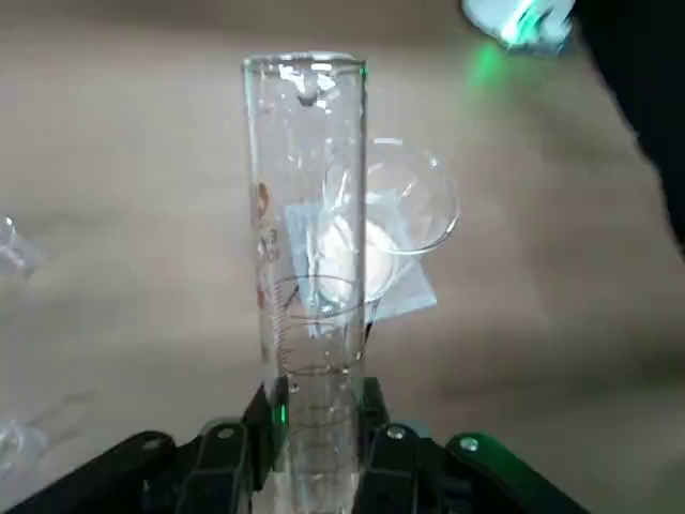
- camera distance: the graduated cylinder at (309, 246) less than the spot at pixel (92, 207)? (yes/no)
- yes
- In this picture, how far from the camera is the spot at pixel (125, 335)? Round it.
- 44 centimetres
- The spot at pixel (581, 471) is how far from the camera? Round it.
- 50 centimetres
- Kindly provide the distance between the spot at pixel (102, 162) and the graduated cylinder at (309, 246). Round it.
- 51 centimetres
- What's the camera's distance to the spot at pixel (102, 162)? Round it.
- 51 centimetres
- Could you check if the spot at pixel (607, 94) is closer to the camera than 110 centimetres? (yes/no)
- yes
